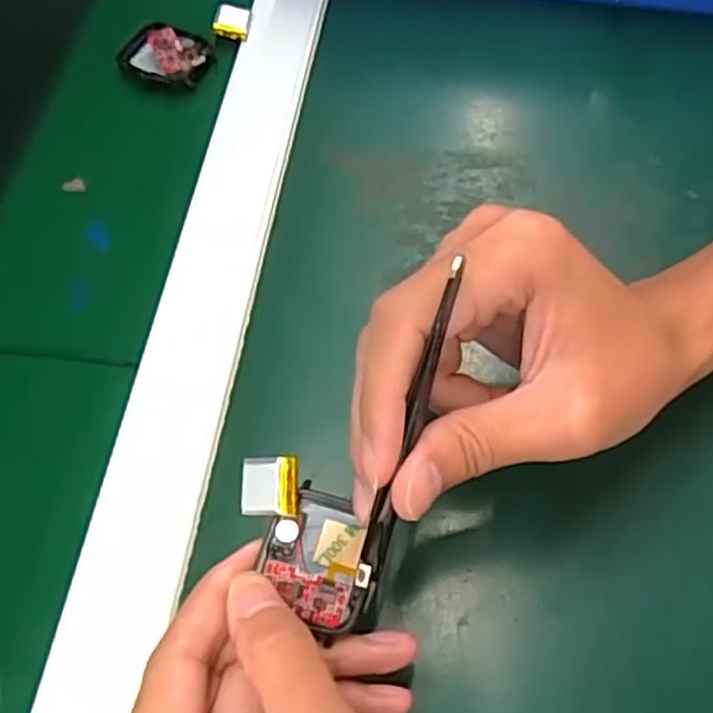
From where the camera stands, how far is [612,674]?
0.263 m

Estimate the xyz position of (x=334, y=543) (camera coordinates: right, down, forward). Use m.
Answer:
(-0.006, 0.064, 0.257)

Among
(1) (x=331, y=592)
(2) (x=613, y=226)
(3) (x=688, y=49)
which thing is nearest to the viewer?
(1) (x=331, y=592)

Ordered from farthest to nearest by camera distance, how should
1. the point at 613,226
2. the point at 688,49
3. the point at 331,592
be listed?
the point at 688,49 > the point at 613,226 > the point at 331,592

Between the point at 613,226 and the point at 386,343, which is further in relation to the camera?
the point at 613,226

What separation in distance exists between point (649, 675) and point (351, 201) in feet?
0.815

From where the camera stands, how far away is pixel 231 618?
231 mm

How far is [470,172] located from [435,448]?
20.1 cm

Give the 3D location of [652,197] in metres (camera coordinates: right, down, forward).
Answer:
(0.150, -0.080, 0.364)

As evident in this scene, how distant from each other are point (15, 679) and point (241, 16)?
348mm

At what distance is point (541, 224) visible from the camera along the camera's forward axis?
223 mm

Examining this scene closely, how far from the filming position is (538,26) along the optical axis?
44.2 cm

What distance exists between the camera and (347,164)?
38.8 centimetres

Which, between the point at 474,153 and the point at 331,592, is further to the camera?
the point at 474,153

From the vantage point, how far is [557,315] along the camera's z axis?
0.224 meters

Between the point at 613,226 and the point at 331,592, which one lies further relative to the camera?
the point at 613,226

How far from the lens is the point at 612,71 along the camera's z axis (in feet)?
1.388

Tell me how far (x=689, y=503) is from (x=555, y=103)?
0.782ft

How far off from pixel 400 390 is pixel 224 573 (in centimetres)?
8.4

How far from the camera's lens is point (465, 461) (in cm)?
22.6

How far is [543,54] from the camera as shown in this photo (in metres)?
0.433

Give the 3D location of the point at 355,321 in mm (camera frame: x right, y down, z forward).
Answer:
(2, -16, 344)

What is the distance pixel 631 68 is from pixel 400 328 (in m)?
0.301
